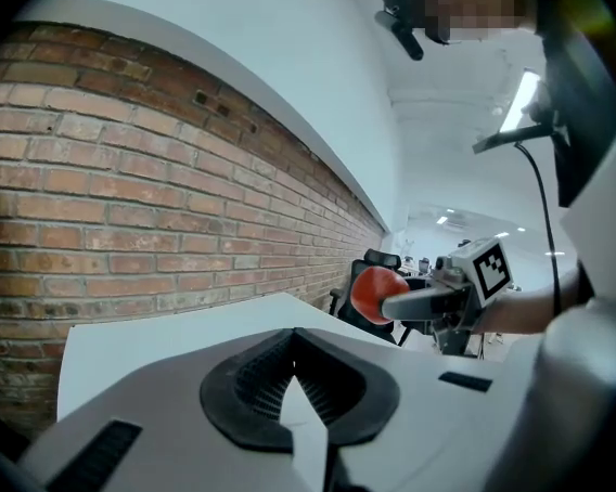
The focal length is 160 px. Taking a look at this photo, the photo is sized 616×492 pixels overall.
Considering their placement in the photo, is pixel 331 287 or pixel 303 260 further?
pixel 331 287

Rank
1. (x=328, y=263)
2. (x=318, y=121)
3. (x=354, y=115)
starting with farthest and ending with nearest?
(x=328, y=263) → (x=354, y=115) → (x=318, y=121)

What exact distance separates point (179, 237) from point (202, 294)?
193mm

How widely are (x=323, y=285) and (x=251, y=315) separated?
28.90 inches

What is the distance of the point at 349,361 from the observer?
6.7 centimetres

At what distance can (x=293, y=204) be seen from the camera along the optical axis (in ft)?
2.308

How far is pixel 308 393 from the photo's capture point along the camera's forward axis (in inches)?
3.26

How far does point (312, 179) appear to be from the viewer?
2.543 ft

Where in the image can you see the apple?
[373,293]

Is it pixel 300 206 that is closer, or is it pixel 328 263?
pixel 300 206

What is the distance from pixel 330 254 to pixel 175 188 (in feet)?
3.145

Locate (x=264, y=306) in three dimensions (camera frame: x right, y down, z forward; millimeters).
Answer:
(-166, 231, 586)

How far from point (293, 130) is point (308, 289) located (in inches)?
32.97

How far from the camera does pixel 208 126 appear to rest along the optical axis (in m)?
0.341

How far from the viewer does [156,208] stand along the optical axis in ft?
0.968

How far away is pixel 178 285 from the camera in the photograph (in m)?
0.372

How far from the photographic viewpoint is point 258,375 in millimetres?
67

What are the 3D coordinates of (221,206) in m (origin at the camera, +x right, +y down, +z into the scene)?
(-0.253, -0.120, 0.440)
